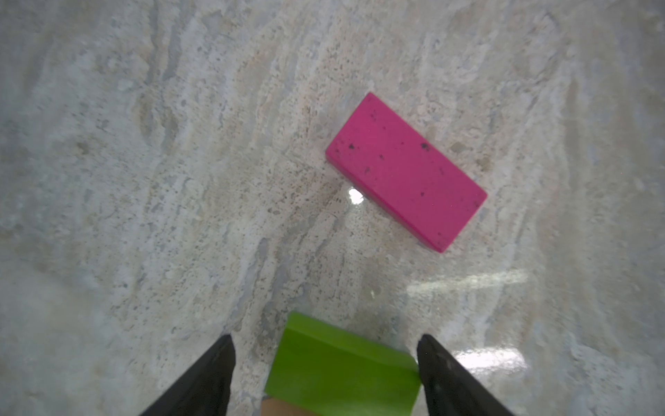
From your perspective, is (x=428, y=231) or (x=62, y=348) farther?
(x=62, y=348)

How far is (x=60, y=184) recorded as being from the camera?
4.30 inches

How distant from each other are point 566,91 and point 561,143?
0.069 ft

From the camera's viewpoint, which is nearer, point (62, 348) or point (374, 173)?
point (374, 173)

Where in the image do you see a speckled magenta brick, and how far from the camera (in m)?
(406,172), 0.091 m

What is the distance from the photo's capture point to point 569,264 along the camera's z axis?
4.14 inches

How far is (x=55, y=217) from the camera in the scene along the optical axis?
0.361 feet

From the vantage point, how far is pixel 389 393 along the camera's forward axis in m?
0.09

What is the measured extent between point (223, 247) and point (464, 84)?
0.425ft

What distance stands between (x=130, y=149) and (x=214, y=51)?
0.06m

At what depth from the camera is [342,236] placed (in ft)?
0.35

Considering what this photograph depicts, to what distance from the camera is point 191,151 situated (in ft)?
0.35

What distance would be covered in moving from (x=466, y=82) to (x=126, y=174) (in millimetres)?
160

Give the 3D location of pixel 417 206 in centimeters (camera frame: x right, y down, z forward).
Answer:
(3.5, -0.2, 9.2)

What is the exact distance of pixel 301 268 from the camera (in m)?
0.11

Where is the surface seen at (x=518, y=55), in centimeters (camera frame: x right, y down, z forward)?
(8.4, -6.4, 10.2)

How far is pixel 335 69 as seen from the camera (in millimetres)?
104

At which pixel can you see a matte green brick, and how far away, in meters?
(342,366), 0.090 meters
